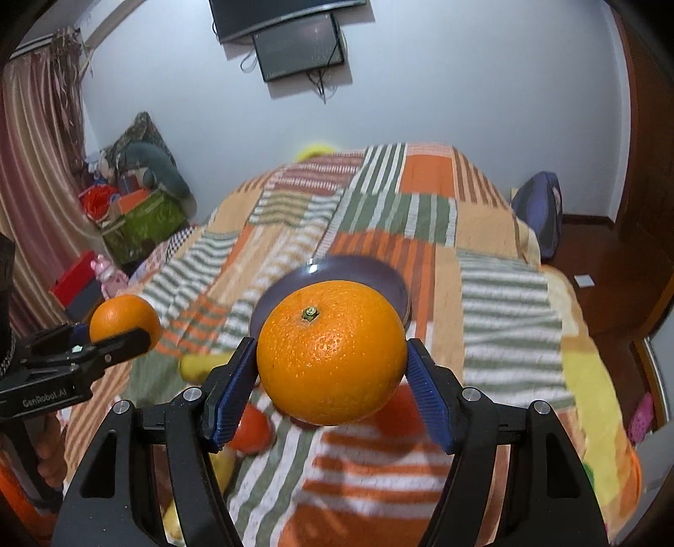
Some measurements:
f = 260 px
Is the spot at (x=180, y=332) nearer to the camera than the spot at (x=176, y=159), or the other way round? -> the spot at (x=180, y=332)
How much distance separates the camera from the spot at (x=176, y=378)? -> 24.2cm
The spot at (x=279, y=92) is how far from the camera? -> 90.9cm
how far apart the spot at (x=271, y=482) and the spot at (x=279, y=92) -> 124.0cm
Which lies at a shorter distance from the camera: the spot at (x=426, y=149) or the spot at (x=271, y=482)? -> the spot at (x=271, y=482)
Estimate the distance from the camera to the spot at (x=384, y=276). -> 27.6cm
